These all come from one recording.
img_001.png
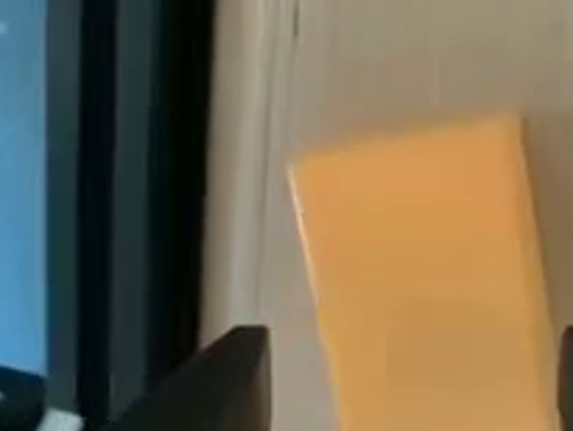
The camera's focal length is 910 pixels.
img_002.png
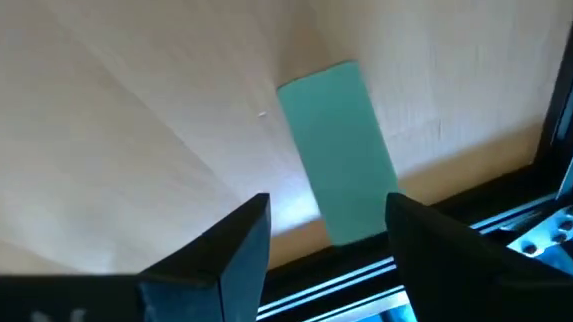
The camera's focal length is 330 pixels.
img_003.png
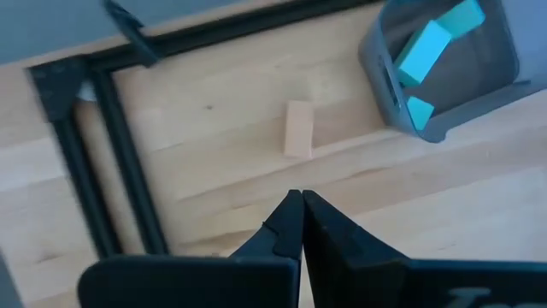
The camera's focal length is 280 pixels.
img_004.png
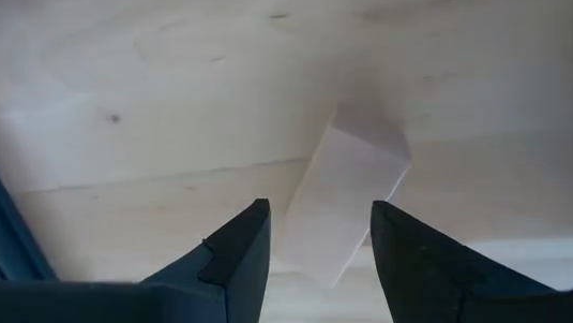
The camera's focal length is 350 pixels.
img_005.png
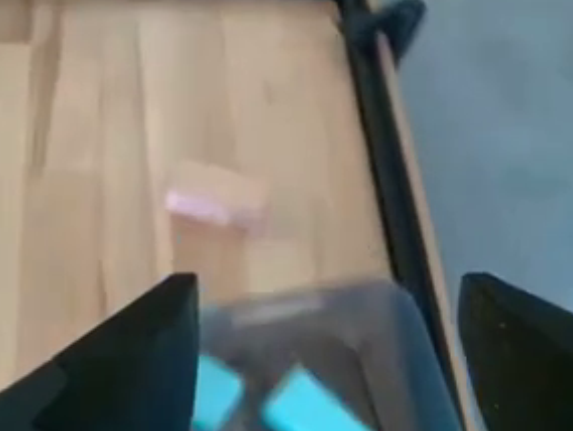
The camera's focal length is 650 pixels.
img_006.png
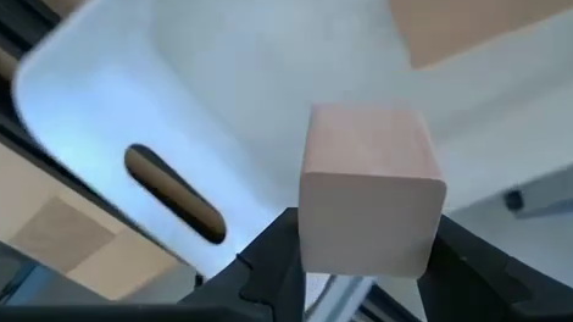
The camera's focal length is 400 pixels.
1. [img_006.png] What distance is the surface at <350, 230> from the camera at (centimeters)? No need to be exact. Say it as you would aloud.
eight centimetres
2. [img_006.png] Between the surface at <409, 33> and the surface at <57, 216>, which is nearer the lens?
the surface at <409, 33>
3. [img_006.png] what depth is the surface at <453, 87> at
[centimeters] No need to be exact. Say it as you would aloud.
twenty centimetres
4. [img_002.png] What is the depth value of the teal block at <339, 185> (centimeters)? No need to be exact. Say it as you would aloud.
eleven centimetres
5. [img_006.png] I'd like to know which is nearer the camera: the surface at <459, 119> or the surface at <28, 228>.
the surface at <459, 119>
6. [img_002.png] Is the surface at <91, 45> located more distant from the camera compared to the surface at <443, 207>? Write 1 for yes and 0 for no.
0
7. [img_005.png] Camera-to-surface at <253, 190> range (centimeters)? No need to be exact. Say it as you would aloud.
forty-six centimetres
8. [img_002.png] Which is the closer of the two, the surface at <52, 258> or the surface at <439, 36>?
the surface at <439, 36>
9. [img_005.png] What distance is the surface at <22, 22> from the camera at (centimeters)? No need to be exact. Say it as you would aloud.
forty-eight centimetres
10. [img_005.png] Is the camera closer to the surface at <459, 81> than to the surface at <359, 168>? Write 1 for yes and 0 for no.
0
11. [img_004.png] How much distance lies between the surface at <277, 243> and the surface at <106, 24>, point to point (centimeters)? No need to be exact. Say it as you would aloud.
thirteen centimetres
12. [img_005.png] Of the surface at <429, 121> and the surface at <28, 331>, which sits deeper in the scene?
the surface at <429, 121>
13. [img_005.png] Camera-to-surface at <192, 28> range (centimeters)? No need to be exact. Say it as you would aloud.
fifty-one centimetres
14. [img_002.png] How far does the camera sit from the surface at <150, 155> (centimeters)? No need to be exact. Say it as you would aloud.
twelve centimetres
